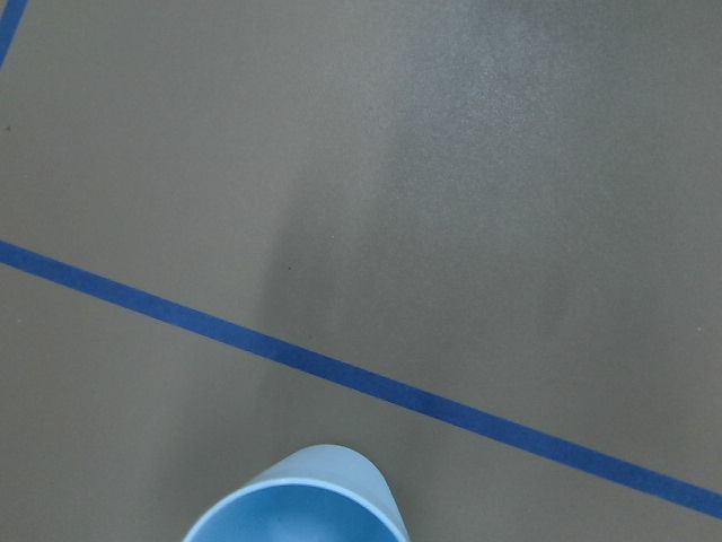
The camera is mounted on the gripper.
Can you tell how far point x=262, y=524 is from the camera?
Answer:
about 220 mm
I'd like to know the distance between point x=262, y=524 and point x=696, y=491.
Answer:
about 185 mm
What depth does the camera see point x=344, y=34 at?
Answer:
about 241 mm
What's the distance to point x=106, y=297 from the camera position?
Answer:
about 241 mm
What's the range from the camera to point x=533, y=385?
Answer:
about 227 mm
